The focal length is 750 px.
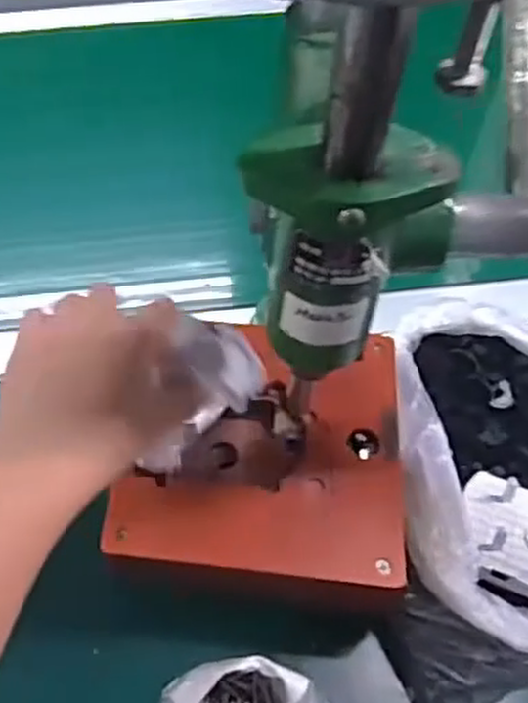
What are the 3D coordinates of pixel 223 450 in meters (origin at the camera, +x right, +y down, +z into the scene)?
(-0.025, 0.058, 0.448)

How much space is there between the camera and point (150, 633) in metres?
0.417

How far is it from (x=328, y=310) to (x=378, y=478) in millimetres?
144

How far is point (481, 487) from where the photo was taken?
45.9cm

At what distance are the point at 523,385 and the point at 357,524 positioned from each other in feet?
0.572

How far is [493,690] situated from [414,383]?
16.5 cm

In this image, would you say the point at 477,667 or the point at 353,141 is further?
the point at 477,667

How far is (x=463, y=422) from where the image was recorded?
1.583 ft

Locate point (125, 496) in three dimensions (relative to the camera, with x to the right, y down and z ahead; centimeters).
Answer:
(-7.2, 7.4, 38.7)

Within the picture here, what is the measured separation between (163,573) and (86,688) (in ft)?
0.230

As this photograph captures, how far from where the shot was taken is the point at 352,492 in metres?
0.404

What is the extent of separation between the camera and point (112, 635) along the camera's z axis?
0.411 metres

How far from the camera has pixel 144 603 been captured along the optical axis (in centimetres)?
42.0

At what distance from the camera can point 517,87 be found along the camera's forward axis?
12.27 inches

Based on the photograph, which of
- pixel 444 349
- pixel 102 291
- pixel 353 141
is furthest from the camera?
pixel 444 349

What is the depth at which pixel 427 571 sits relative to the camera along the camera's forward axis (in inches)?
15.78

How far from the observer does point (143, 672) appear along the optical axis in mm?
410

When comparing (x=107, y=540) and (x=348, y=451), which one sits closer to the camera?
(x=107, y=540)

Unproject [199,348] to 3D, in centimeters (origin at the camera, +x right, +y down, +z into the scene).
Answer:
(-3.3, -0.2, 38.6)

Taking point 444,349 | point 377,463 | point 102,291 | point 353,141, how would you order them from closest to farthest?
1. point 353,141
2. point 102,291
3. point 377,463
4. point 444,349

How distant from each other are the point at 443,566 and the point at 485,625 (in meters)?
0.033

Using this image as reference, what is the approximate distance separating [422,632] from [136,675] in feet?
0.502
